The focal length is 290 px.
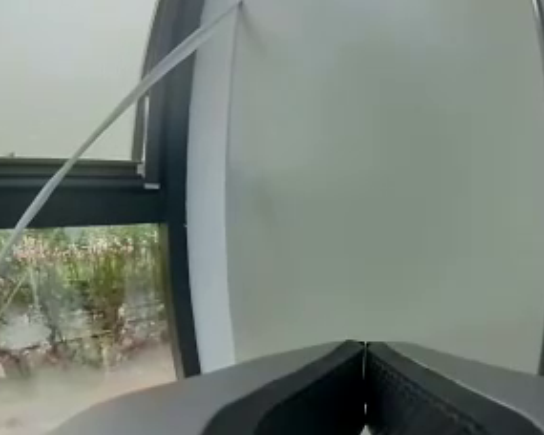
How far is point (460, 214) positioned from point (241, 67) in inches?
15.39

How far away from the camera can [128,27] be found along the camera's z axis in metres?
0.739

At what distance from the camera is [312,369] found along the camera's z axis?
8.6 cm

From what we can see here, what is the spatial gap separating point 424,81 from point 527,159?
8.9 cm

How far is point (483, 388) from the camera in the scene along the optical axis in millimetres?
57

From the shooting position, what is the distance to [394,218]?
0.626 ft

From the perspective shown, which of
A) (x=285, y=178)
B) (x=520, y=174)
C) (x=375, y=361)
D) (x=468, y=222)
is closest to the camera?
(x=375, y=361)

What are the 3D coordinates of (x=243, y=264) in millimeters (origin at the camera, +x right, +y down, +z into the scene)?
(-41, 65, 415)

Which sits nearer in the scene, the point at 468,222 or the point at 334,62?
the point at 468,222

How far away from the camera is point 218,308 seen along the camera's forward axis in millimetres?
532

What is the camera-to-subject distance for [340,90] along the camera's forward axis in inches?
9.24

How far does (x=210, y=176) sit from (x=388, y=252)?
39.8 centimetres

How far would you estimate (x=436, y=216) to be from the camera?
0.162m

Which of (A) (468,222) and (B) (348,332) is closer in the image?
(A) (468,222)

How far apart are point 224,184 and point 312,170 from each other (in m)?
0.231

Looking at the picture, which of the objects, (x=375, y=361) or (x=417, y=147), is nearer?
(x=375, y=361)

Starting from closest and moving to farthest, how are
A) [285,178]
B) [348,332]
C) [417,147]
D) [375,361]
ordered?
[375,361] < [417,147] < [348,332] < [285,178]

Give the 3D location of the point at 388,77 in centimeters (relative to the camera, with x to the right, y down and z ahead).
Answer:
(8.3, -10.7, 18.9)

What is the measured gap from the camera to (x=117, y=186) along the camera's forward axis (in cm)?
64.0

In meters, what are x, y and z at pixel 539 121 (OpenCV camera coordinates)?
(0.137, -0.051, 0.103)

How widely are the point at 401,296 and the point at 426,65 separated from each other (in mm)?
167

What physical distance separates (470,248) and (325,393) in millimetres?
123

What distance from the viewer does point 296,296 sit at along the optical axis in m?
0.304
